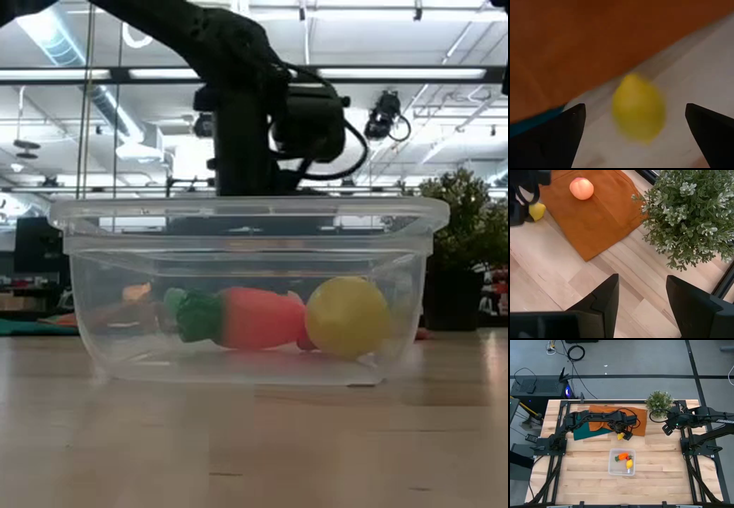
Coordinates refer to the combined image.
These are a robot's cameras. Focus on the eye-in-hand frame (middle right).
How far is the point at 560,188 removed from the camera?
1.304 feet

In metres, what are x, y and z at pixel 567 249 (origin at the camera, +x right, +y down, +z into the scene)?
(-0.130, -0.010, 0.365)

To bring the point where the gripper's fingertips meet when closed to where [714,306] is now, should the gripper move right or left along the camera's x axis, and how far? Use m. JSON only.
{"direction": "right", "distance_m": 0.025}

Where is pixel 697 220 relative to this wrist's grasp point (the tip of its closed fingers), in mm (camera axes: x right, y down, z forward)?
(95, -67, 106)

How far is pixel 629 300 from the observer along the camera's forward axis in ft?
1.130

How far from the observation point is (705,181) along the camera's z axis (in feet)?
0.633

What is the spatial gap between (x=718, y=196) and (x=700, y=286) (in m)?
0.241

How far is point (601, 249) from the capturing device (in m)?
0.366

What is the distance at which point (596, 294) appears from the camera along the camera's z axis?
0.074m

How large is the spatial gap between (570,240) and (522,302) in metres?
0.168

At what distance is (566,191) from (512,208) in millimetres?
178

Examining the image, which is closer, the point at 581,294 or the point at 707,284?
the point at 581,294

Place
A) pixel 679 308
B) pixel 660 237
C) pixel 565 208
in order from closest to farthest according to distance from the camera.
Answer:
pixel 679 308, pixel 660 237, pixel 565 208

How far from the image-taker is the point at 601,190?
39.8 centimetres

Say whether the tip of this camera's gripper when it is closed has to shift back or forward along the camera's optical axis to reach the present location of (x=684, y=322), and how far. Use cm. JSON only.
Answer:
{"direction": "back", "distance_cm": 2.7}

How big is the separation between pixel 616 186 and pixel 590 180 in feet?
0.229

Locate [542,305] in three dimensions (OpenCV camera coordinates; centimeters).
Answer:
(-17.3, 11.1, 33.1)

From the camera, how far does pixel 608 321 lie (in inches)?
2.76

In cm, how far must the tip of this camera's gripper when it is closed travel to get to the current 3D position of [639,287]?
25.4

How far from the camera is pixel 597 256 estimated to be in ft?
1.199

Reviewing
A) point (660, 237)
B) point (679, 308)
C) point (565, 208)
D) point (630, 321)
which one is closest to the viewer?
point (679, 308)

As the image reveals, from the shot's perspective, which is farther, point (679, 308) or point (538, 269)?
point (538, 269)

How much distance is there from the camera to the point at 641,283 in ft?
1.169

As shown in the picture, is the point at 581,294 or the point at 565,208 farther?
the point at 565,208

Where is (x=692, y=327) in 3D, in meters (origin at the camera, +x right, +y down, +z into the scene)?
(0.035, 0.037, 0.074)

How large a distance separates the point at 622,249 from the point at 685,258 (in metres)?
0.162

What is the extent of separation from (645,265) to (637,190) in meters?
0.214
